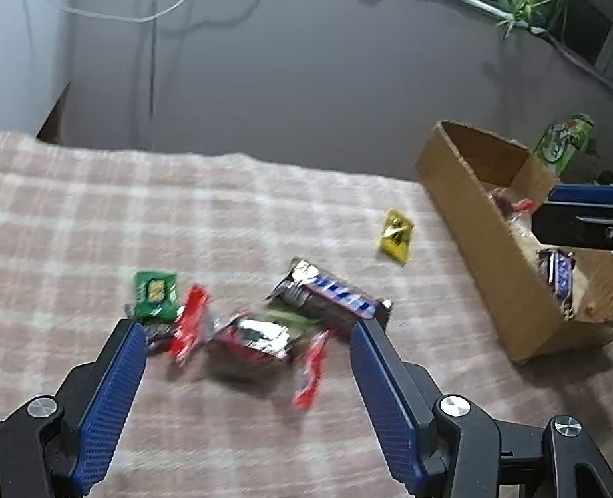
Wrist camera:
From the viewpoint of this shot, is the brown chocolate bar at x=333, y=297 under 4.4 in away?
no
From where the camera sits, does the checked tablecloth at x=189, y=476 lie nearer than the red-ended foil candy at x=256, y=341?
yes
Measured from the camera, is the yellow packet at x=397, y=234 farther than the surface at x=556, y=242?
yes
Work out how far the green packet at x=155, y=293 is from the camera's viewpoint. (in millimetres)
214 mm
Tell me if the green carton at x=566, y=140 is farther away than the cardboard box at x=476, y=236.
yes
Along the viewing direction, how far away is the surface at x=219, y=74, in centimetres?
65.5 cm
